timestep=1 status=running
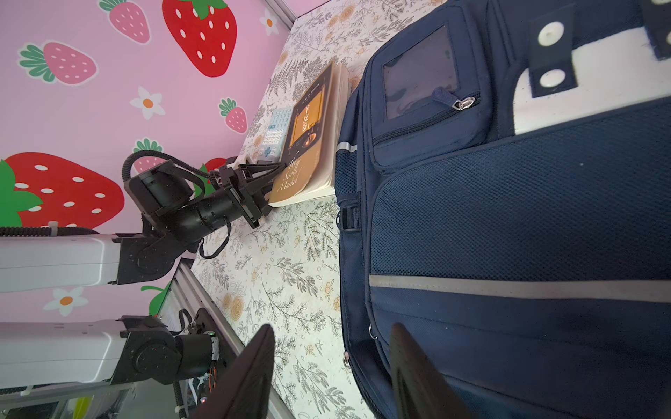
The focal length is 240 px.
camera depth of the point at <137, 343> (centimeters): 30.2
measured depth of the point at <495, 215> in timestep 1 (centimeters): 15.4
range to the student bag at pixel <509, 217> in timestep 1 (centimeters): 15.0
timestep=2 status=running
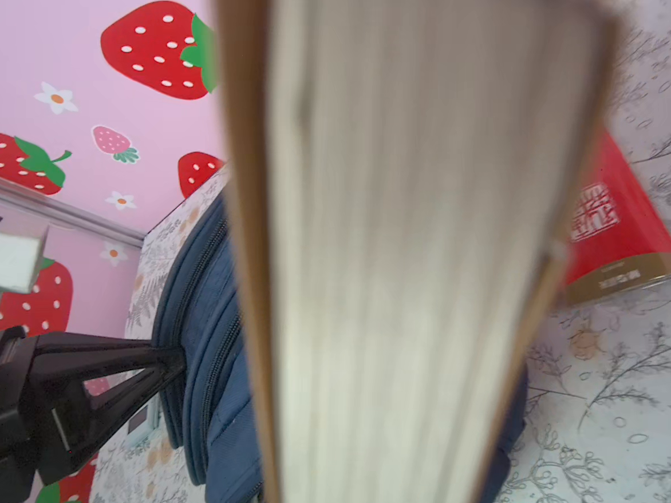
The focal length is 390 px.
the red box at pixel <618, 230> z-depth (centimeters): 26.9
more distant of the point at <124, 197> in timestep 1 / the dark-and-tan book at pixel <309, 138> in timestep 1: point at <124, 197> in timestep 1
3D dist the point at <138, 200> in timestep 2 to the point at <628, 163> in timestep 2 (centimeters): 94.8
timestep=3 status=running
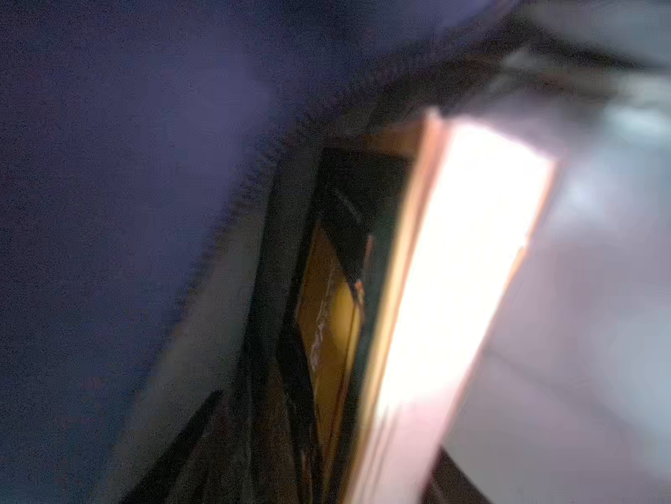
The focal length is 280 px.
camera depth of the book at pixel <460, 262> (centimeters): 5.4
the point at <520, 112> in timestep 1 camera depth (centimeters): 17.7
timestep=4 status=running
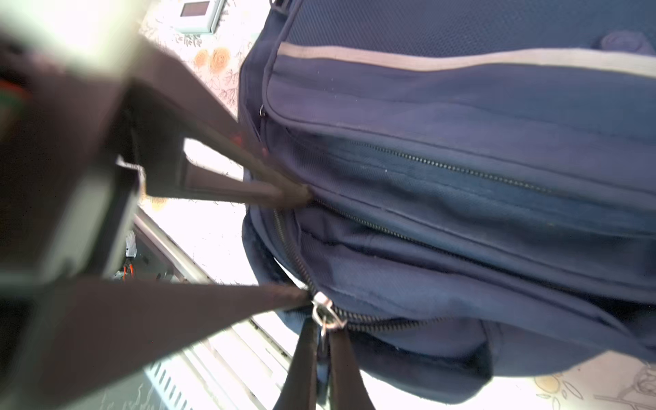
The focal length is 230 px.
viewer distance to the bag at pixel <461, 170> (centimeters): 9.5
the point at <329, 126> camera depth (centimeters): 11.1
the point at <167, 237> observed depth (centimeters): 31.3
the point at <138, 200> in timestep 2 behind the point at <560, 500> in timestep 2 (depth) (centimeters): 85.8
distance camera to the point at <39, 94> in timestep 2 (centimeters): 68.9
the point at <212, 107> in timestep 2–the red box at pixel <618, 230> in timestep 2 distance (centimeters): 69.0
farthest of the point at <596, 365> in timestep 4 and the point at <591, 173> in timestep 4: point at <596, 365> in timestep 4
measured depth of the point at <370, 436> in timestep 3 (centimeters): 5.6
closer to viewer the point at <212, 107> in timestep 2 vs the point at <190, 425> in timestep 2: point at <190, 425> in timestep 2
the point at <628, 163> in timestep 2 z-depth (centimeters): 28.2
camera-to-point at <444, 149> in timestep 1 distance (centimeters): 21.0
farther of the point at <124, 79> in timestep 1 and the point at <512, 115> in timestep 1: point at <124, 79> in timestep 1
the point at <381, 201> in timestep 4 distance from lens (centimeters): 11.5
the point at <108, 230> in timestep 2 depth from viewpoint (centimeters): 97.5
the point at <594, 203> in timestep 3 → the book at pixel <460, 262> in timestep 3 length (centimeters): 9.8
